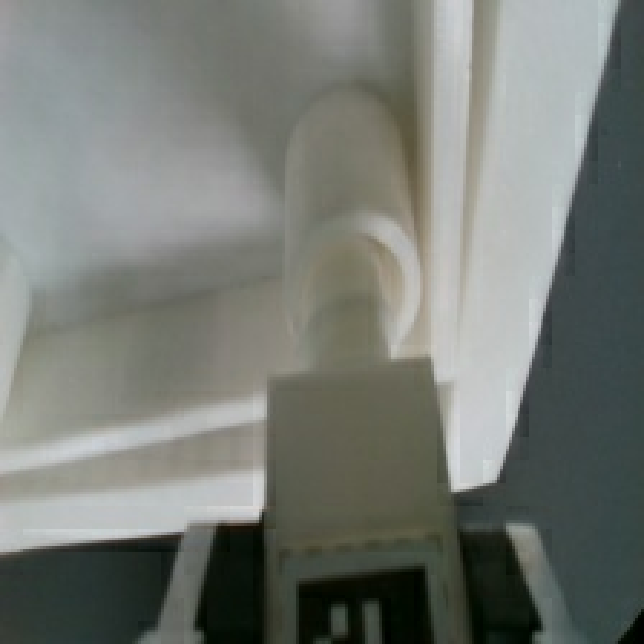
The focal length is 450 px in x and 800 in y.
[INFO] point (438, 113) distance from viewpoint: 91 millimetres
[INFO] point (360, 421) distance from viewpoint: 78 millimetres
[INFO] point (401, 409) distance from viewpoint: 78 millimetres
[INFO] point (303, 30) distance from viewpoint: 108 millimetres
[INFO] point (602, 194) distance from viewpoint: 140 millimetres
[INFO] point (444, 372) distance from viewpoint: 129 millimetres
